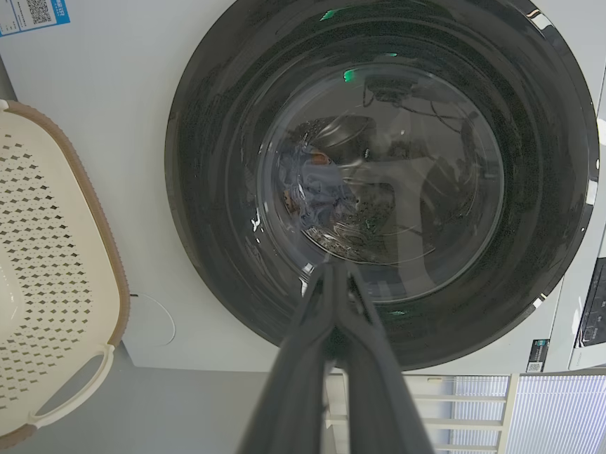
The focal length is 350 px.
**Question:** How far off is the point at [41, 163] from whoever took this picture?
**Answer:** It's roughly 37.9 cm from the lens.

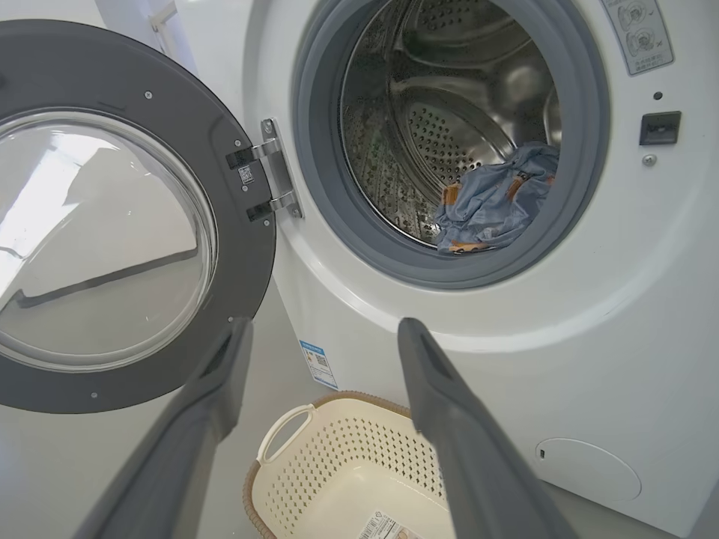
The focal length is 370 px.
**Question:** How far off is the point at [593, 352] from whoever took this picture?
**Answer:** It's roughly 34.3 cm from the lens.

